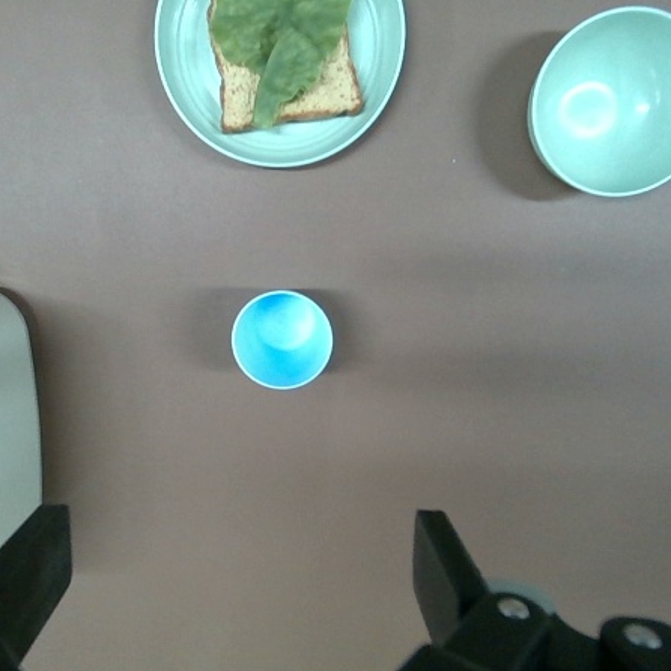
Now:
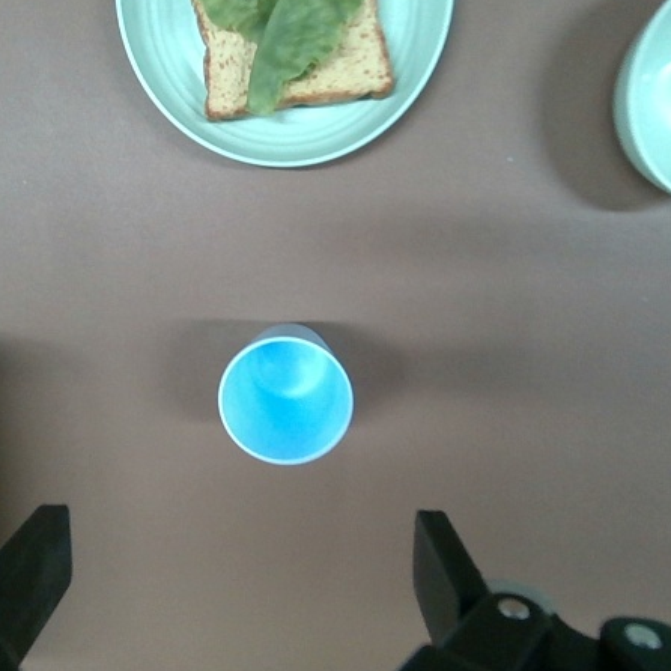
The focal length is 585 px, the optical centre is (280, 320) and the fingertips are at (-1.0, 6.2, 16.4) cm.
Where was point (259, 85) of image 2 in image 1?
[261, 106]
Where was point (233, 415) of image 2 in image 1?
[244, 353]
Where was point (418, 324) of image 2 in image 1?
[385, 289]
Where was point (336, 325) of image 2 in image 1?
[321, 291]
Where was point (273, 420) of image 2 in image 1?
[273, 359]
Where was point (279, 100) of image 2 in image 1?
[276, 117]
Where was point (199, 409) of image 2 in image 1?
[216, 359]
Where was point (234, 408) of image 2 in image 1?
[244, 348]
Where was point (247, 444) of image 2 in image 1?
[254, 375]
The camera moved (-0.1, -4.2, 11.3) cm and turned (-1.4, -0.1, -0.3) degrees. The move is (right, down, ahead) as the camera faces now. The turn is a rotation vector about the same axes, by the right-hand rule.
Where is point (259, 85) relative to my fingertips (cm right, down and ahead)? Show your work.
Match in image 1: (261, 106)
Lens distortion: small
Without the rotation = (261, 106) rotated by (1.4, 0.1, 0.3) degrees = (263, 90)
Shift in y = 90 - 85 = 5 px, too small to triangulate
Depth by eye ≈ 34.0 cm
Right of the camera = (x - centre x) × depth / focal length = (259 - 280) × 34.0 / 585 = -1.2 cm
Down from the camera = (y - centre y) × depth / focal length = (85 - 320) × 34.0 / 585 = -13.7 cm
From the fingertips = (right, down, depth) - fingertips = (-1.2, -13.7, 34.0) - (-1.0, 6.2, 16.4) = (-0.2, -19.9, 17.6) cm
Is that point where the fingertips would close? no
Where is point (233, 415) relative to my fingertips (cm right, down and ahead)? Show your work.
Match in image 1: (244, 353)
Lens distortion: small
Without the rotation = (244, 353) rotated by (1.4, 0.1, 0.3) degrees = (245, 338)
Shift in y = 338 - 415 = -77 px
Pixels from centre = 338 - 320 = 18 px
Depth = (focal length × move down - pixels from centre × move ahead) / shift = (585 × (-4.2) - 18 × 11.3) / (-77) = (-2457 - 203.4) / (-77) = -2660.4 / (-77) = 34.6 cm
Right of the camera = (x - centre x) × depth / focal length = (233 - 280) × 34.6 / 585 = -2.8 cm
Down from the camera = (y - centre y) × depth / focal length = (415 - 320) × 34.6 / 585 = 5.6 cm
From the fingertips = (right, down, depth) - fingertips = (-2.8, 5.6, 34.6) - (-1.0, 6.2, 16.4) = (-1.8, -0.6, 18.2) cm
Is that point where the fingertips would close? no
